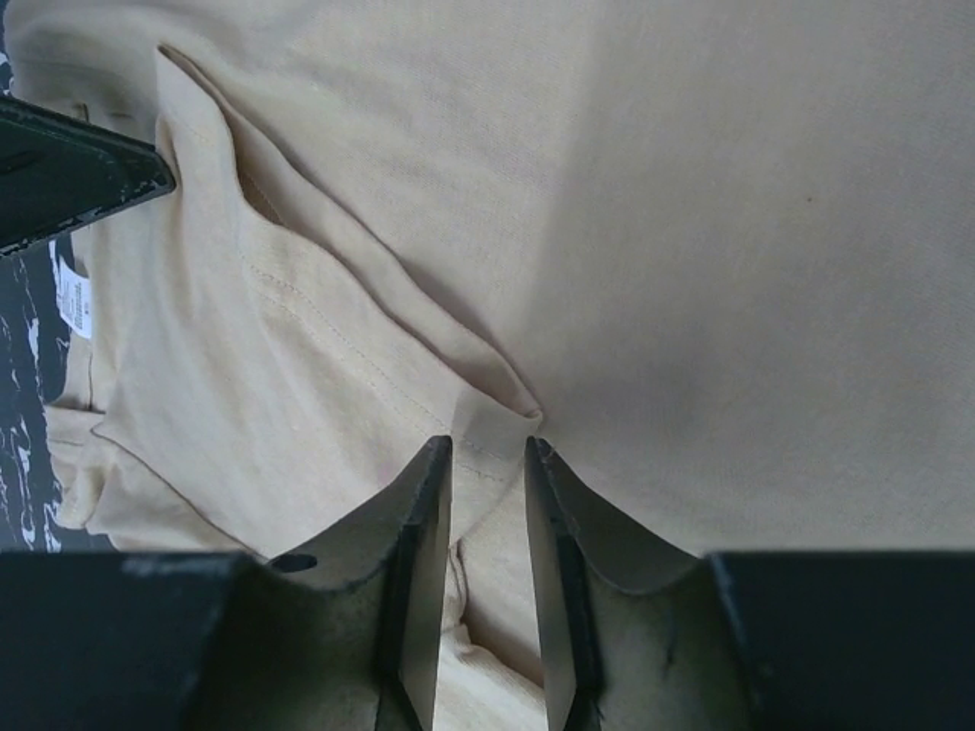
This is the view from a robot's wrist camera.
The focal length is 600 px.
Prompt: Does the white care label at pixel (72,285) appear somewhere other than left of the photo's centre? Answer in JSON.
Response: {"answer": "no"}

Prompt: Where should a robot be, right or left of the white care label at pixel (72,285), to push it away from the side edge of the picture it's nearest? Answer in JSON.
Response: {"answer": "left"}

